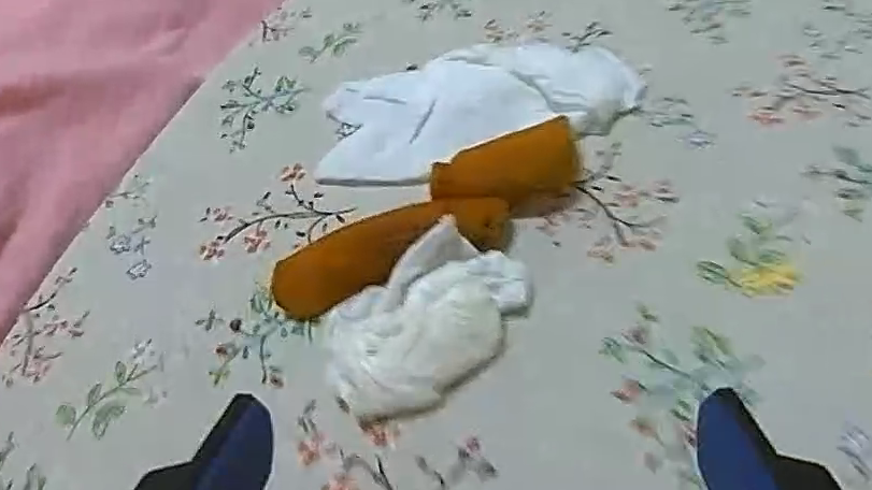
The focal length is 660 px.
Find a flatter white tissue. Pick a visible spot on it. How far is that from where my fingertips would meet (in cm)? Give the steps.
Where the fingertips would meet: at (488, 416), depth ≈ 12.9 cm
Flatter white tissue: at (485, 115), depth ≈ 24.1 cm
Forward = object depth - fingertip depth = 24.1 - 12.9 = 11.2 cm
Right of the fingertips ≈ 0.0 cm
Down from the fingertips ≈ -8.0 cm
Straight-line distance = √(forward² + right² + down²) = √(11.2² + 0.0² + (-8.0)²) = 13.8 cm
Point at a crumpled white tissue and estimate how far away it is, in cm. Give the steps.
Position in the image: (426, 330)
Opposite edges: (337, 397), (507, 255)
Size in the image = √((507 - 337)² + (397 - 255)²) = 222 px
Actual size ≈ 6.3 cm
Distance = focal length · actual size / size in the image = 660 · 6.3 / 222 = 18.7 cm
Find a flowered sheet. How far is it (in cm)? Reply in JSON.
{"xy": [861, 265], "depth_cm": 18.5}
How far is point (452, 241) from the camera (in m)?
0.192
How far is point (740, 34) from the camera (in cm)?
27.3
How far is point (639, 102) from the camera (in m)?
0.249
